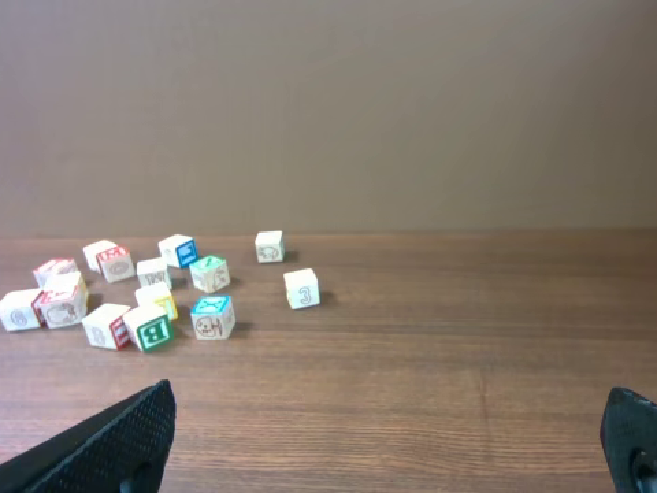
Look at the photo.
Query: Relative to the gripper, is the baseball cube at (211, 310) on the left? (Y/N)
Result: Y
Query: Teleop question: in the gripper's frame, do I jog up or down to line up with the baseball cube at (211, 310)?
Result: down
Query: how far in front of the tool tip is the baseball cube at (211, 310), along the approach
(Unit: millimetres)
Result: around 276 millimetres
